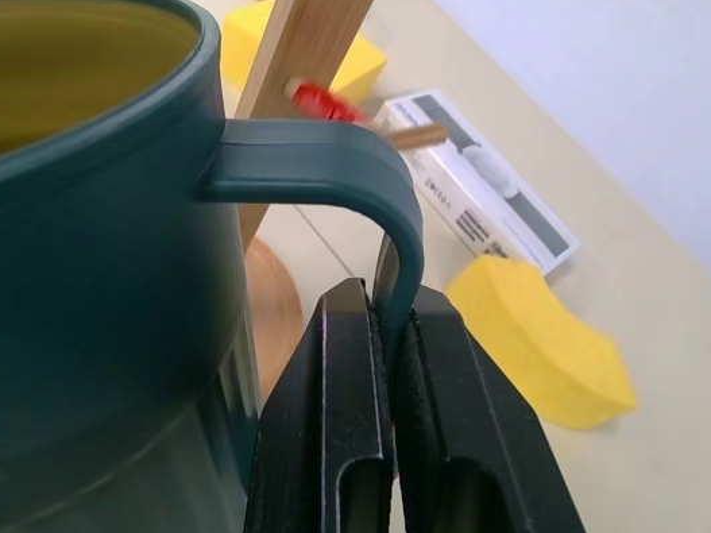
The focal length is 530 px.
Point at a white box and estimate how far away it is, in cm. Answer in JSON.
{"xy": [470, 182], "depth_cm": 41.4}
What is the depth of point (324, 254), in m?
0.360
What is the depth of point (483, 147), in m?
0.448
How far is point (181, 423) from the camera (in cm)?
8.5
